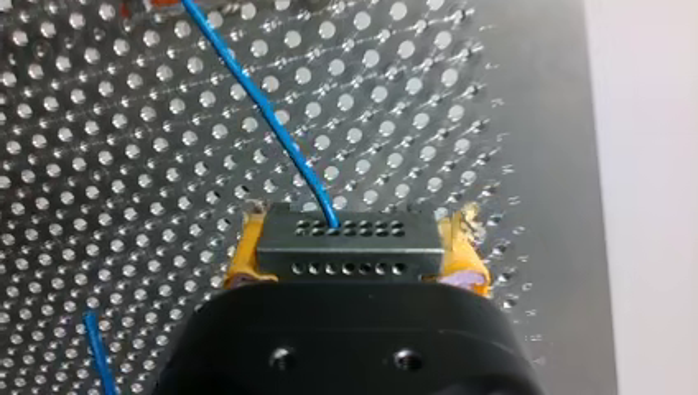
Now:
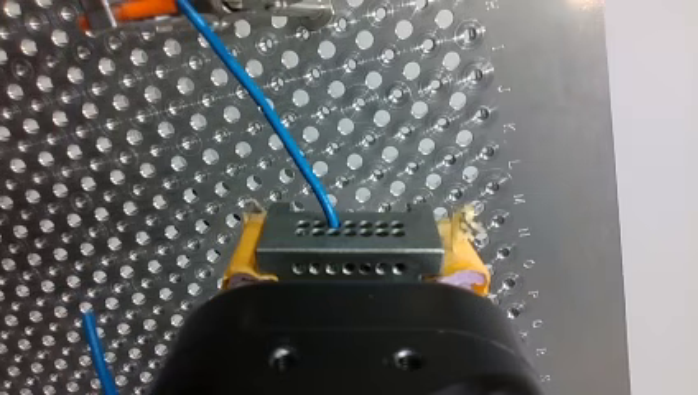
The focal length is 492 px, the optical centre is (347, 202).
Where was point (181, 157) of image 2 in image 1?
[192, 132]
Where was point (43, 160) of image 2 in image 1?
[63, 136]
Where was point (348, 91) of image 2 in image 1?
[347, 69]
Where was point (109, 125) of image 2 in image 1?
[124, 103]
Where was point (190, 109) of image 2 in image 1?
[199, 87]
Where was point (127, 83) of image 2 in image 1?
[140, 63]
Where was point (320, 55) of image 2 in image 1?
[320, 35]
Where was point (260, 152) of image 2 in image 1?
[265, 127]
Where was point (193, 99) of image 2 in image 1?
[202, 77]
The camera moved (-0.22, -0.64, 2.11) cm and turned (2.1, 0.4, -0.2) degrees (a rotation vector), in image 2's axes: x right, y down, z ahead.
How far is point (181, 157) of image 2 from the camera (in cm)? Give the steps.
Same point in image 1: (192, 132)
Lens distortion: small
Corrected for the turn = (192, 132) rotated by (-2.1, -0.4, 0.2) degrees = (189, 150)
Shift in x = 189 - 181 = 8 px, too small to triangulate
Depth ≈ 28.6 cm
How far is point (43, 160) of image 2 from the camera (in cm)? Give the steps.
Same point in image 1: (63, 136)
Lens distortion: small
Corrected for the turn = (63, 136) rotated by (-2.1, -0.4, 0.2) degrees = (60, 153)
Shift in x = 60 - 43 = 17 px
Pixels from centre = 60 - 347 = -287 px
Depth = (focal length * move right - pixels from centre * move ahead) / shift = (492 * (-0.22) - (-287) * 2.11) / 17 = (-108.24 - (-605.57)) / 17 = 497.33 / 17 = 29.3 cm
